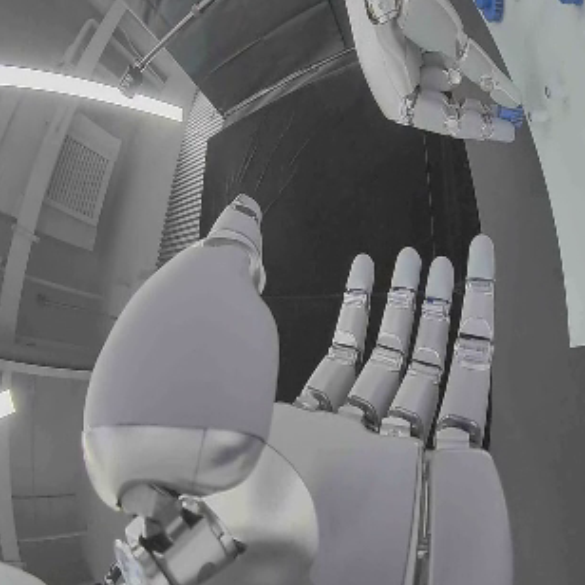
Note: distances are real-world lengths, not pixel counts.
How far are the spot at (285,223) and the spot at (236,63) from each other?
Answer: Around 80.2 cm.
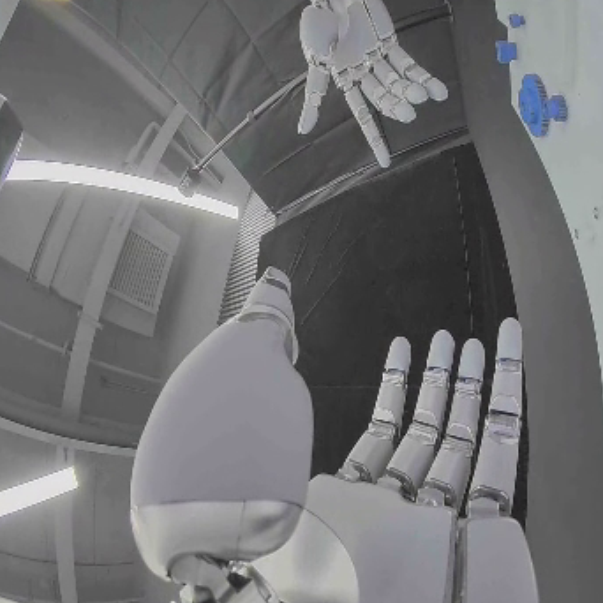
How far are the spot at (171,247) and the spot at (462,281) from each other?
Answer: Around 238.0 cm.
